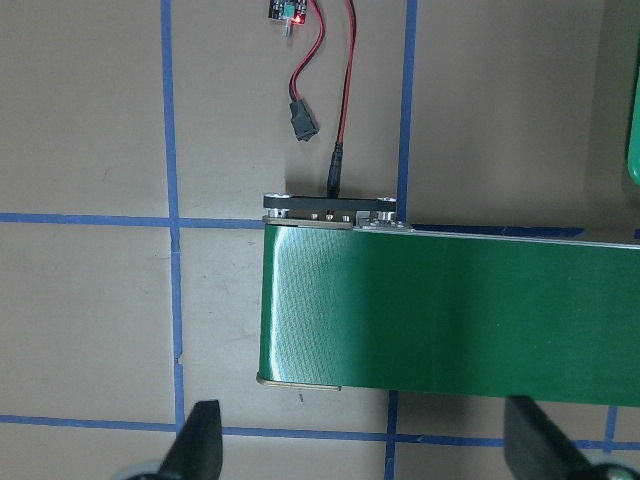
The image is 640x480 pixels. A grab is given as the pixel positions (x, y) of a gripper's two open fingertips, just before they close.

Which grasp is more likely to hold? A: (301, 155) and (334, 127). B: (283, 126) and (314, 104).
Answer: B

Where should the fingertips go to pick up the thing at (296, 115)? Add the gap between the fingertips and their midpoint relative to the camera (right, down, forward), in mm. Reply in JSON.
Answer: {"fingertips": [[282, 130], [319, 110]], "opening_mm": 42, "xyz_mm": [-22, -121, 464]}

